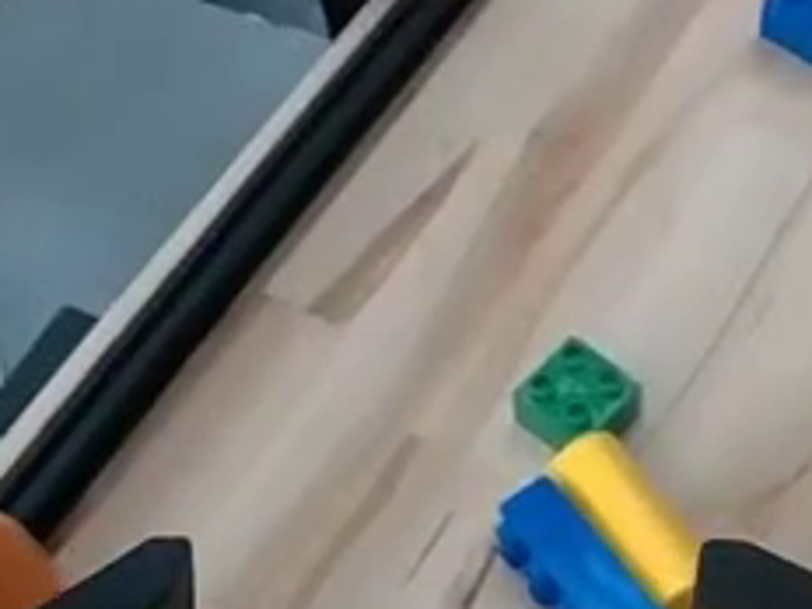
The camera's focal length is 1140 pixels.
To grasp the green block at (575, 400), the gripper must open about 0.035 m.
The distance from the camera to the green block at (575, 400) is 0.387 m.
